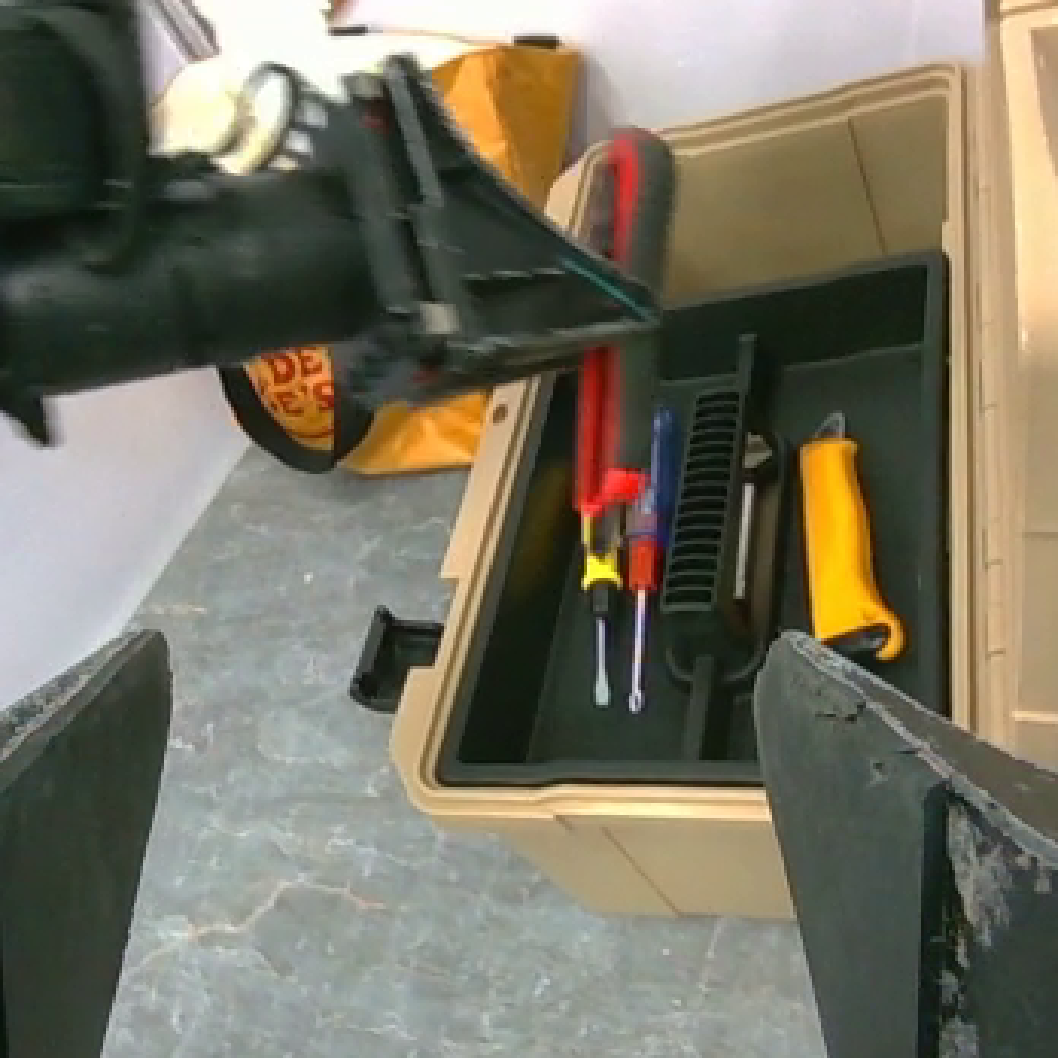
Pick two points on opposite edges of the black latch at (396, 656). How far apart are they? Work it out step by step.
Physical span ≈ 4.9 cm
Endpoints: (377, 712), (409, 620)
Span in pixels = √((409 - 377)² + (712 - 620)²) = 97 px
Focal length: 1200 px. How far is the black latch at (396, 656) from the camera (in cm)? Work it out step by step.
Distance from the camera = focal length · physical span / span in pixels = 1200 · 4.9 / 97 = 60.6 cm
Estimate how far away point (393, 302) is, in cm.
35.4
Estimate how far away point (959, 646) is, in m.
0.434
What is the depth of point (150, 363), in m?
0.354
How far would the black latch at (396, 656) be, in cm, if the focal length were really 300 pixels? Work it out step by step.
Distance from the camera = focal length · physical span / span in pixels = 300 · 4.9 / 97 = 15.2 cm
